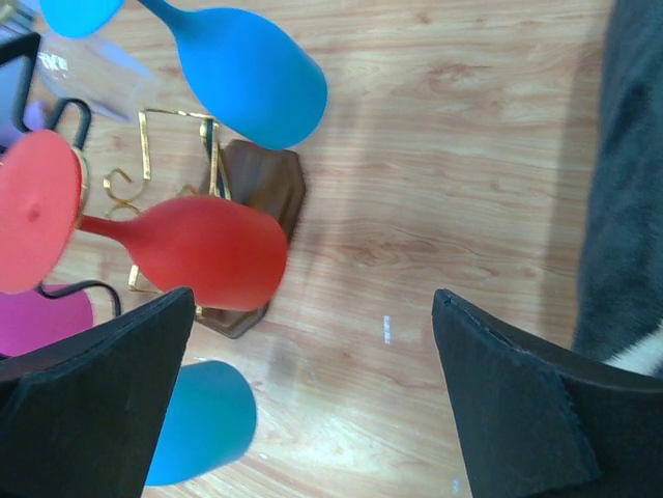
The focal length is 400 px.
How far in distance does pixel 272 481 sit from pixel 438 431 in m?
0.180

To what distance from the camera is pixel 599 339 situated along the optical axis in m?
0.198

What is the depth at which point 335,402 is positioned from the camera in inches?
15.51

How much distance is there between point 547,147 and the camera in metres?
0.353

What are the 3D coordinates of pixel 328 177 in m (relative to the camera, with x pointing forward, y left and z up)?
(0.434, -0.001, 0.073)

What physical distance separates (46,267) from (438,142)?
0.337 meters

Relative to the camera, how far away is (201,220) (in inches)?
10.04

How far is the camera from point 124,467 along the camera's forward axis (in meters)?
0.101

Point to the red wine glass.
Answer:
(196, 249)

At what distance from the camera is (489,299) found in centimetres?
35.4

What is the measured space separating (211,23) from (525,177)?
28.2 centimetres

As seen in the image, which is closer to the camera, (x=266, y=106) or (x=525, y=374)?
(x=525, y=374)

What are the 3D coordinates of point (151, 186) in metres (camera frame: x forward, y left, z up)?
(0.537, 0.236, 0.080)

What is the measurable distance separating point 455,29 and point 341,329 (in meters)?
0.322

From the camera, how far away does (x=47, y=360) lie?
8.2 centimetres

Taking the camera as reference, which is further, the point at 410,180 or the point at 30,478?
the point at 410,180

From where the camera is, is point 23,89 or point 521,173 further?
point 521,173

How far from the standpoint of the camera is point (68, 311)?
0.389 meters
